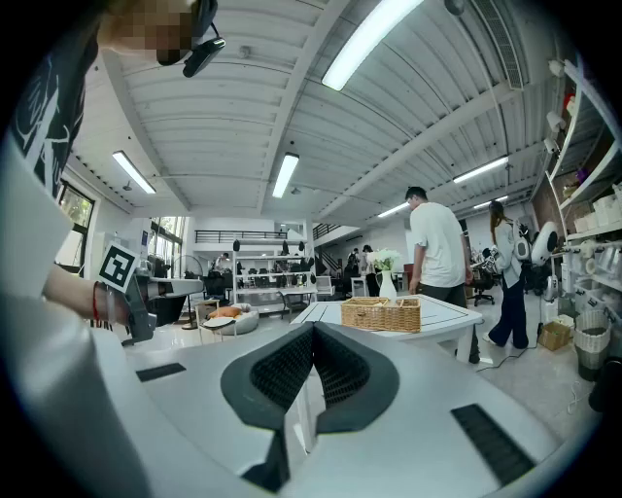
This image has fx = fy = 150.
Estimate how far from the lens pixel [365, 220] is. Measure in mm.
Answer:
Approximately 5495 mm.
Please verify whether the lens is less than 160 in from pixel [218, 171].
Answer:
Yep.
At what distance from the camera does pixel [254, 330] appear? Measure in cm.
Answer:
Approximately 249.6 cm.
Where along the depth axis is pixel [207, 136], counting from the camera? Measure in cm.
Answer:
Approximately 153.5 cm.
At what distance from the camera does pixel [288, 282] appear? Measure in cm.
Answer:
Approximately 384.8 cm.
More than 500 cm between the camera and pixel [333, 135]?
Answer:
Nope.
